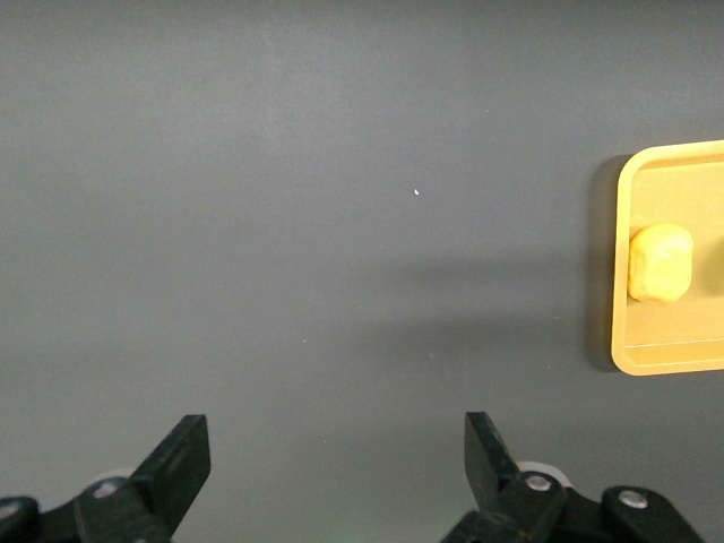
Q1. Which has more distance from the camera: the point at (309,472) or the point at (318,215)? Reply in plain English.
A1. Looks like the point at (309,472).

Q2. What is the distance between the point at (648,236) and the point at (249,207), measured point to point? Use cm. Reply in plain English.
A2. approx 43.9 centimeters

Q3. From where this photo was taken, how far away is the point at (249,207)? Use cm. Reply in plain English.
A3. Depth: 50.4 centimeters.

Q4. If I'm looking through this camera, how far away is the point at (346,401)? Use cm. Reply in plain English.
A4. It's about 56.0 centimeters away.

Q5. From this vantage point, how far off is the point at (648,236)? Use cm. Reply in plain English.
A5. Close to 46.3 centimeters.

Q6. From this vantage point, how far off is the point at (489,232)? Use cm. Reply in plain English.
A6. I'd estimate 50.5 centimeters.

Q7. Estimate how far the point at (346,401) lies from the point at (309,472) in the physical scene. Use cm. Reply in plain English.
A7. Around 11.9 centimeters.

